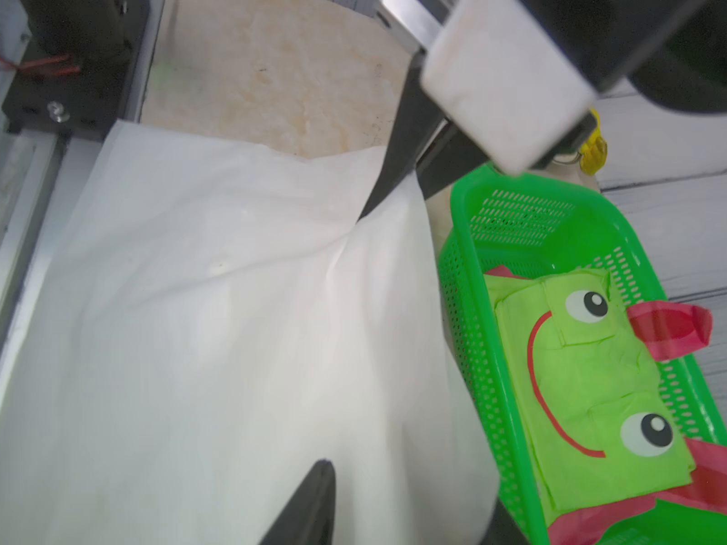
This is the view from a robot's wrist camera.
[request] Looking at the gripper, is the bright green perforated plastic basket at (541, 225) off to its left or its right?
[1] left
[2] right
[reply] 2
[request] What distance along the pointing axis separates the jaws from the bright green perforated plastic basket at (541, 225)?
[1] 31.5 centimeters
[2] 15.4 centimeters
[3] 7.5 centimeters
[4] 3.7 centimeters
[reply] 1
